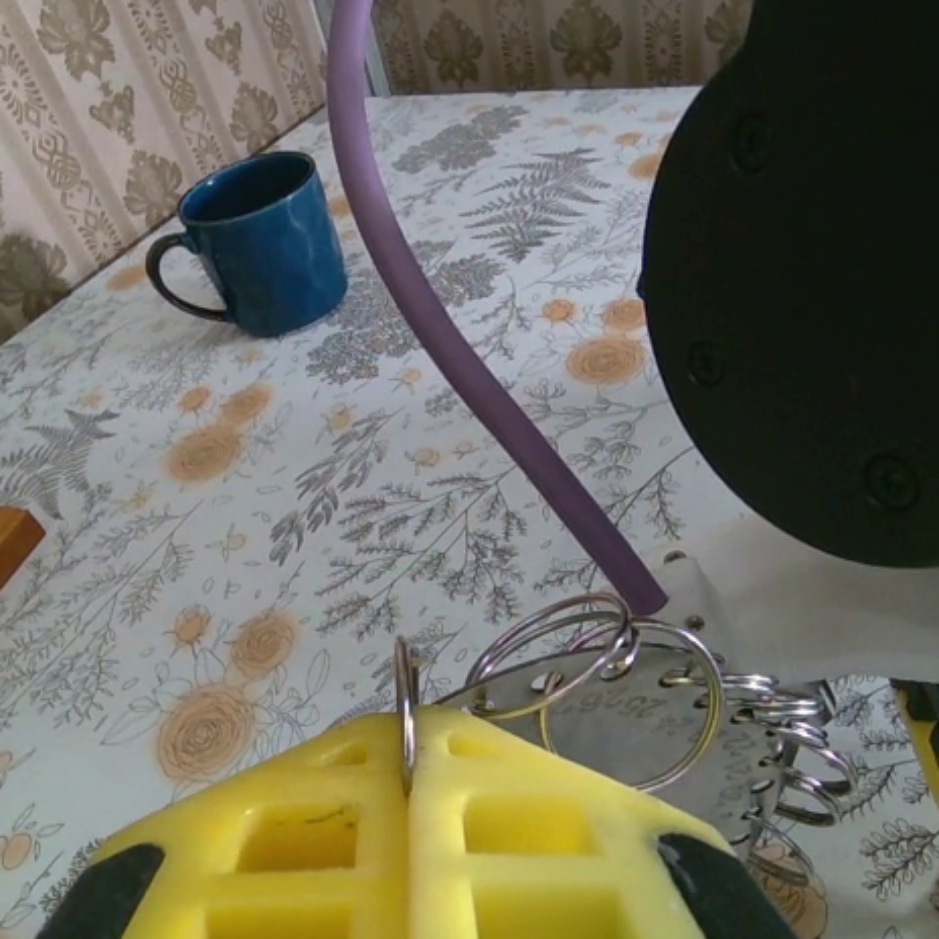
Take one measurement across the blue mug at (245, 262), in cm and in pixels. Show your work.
Real size ≈ 11.2 cm
Edges: (216, 173), (270, 336)
Apparent size = √((270 − 216)² + (336 − 173)²) = 172 px
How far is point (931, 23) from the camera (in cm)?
6.7
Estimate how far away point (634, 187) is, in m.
0.529
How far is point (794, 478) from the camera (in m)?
0.094
